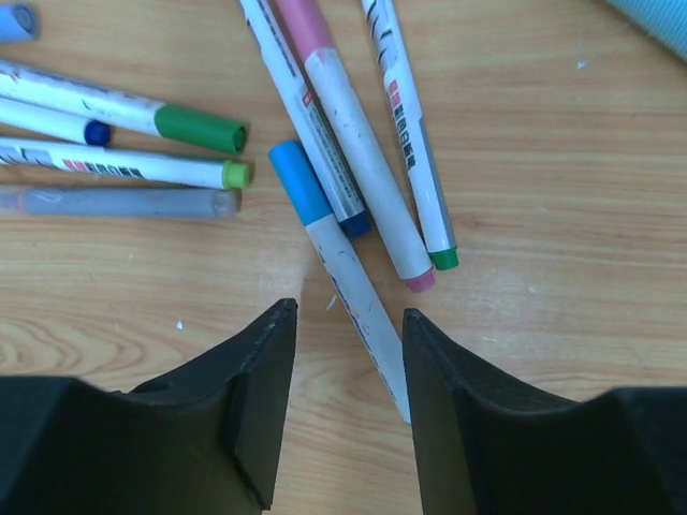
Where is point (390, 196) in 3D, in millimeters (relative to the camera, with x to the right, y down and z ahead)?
(14, -23, 151)

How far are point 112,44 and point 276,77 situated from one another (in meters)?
0.068

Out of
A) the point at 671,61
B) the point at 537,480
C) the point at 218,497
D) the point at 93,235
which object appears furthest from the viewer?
the point at 93,235

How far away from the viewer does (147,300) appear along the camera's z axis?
173 millimetres

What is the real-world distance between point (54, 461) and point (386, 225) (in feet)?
0.422

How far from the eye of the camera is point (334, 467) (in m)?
0.178

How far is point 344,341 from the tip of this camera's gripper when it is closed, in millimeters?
24

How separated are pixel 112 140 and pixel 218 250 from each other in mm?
59

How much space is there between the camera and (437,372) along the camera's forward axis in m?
0.086

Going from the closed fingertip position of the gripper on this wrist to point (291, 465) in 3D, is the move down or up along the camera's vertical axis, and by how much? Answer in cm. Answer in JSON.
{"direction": "down", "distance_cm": 6.9}

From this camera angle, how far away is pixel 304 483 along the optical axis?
180mm

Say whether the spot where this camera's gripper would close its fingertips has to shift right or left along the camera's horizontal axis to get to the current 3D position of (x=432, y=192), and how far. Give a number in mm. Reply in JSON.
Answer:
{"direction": "right", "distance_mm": 30}

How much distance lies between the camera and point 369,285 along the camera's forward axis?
6.25 inches

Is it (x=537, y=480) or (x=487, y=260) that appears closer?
(x=537, y=480)

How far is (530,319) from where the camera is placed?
16.2 centimetres

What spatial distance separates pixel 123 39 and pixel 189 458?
0.538 feet

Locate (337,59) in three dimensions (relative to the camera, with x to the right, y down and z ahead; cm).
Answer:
(-0.4, -7.1, 14.8)

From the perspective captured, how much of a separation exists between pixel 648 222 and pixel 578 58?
0.065m

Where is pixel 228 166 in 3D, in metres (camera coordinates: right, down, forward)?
(-0.045, -0.035, 0.154)

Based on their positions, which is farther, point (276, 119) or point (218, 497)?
point (276, 119)

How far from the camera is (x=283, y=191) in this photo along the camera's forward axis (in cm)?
16.2

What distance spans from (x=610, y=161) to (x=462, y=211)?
5.6cm

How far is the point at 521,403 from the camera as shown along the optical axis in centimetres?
6.7

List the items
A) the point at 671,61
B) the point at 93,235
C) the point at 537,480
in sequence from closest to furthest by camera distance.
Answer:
the point at 537,480 → the point at 671,61 → the point at 93,235

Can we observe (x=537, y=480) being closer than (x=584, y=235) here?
Yes

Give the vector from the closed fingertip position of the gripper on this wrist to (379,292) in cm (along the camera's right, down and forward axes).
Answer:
(1.2, -0.6, 1.6)

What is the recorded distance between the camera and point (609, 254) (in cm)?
15.7
